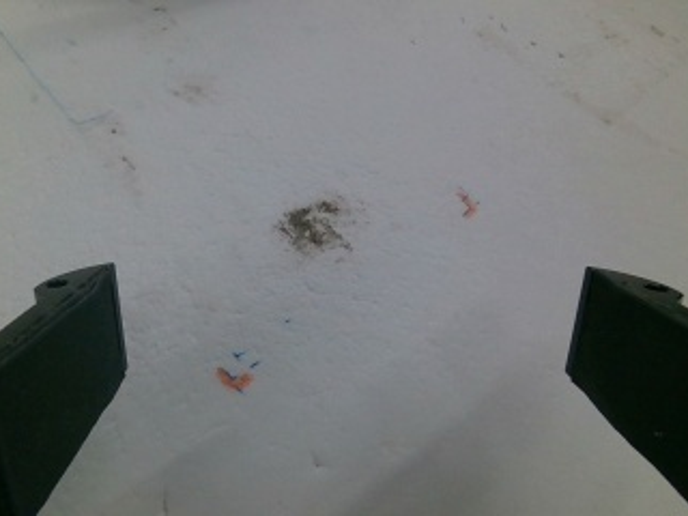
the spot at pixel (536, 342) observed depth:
141 millimetres
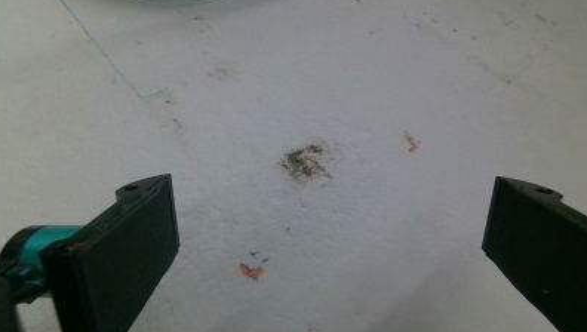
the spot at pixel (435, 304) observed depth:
115 millimetres
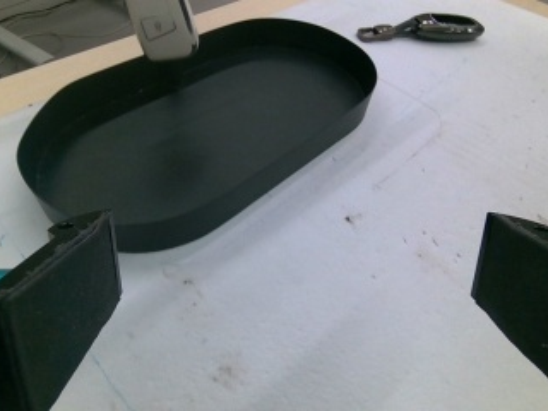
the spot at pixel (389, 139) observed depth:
316 millimetres
